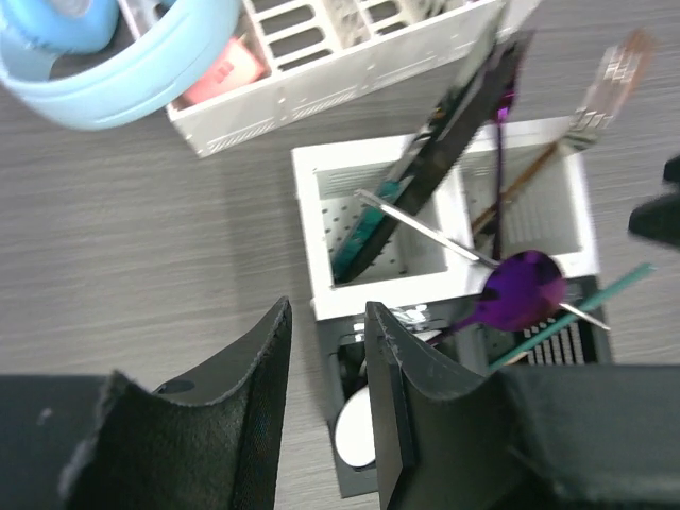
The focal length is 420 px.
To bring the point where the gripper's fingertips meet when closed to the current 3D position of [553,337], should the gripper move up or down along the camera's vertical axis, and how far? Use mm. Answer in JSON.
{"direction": "down", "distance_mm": 40}

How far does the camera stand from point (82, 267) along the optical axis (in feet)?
1.19

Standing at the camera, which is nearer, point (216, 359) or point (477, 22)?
point (216, 359)

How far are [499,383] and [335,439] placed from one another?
0.23 meters

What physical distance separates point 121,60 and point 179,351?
0.23 metres

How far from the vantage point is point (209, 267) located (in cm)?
37.4

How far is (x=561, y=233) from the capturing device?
11.30 inches

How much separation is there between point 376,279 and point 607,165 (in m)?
0.27

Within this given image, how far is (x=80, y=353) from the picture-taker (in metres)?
0.36

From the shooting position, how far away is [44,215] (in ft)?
1.19

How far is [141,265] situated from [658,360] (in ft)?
1.65

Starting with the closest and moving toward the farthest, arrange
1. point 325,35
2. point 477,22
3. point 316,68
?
point 316,68 → point 477,22 → point 325,35

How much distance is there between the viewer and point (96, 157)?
1.214ft

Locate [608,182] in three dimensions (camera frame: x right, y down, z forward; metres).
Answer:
(0.270, -0.076, 0.416)

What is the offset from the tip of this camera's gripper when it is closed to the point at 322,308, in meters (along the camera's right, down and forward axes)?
(-0.008, 0.013, 0.104)

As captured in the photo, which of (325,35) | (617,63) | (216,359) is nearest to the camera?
(216,359)

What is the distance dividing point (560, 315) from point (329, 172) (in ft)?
0.59

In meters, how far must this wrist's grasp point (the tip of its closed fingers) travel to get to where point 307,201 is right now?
0.12

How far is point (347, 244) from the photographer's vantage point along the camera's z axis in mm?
319

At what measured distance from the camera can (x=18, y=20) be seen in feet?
0.98

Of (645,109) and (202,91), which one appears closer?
(202,91)

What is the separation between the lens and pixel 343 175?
0.28 metres

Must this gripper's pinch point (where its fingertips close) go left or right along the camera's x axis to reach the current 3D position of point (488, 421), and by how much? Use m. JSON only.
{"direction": "right", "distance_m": 0.018}

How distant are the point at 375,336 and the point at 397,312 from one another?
5.83 inches

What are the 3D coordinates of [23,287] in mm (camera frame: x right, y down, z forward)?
(-274, 26, 357)

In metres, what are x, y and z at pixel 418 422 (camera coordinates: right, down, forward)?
(0.011, 0.024, 0.061)

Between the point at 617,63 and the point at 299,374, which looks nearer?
the point at 617,63
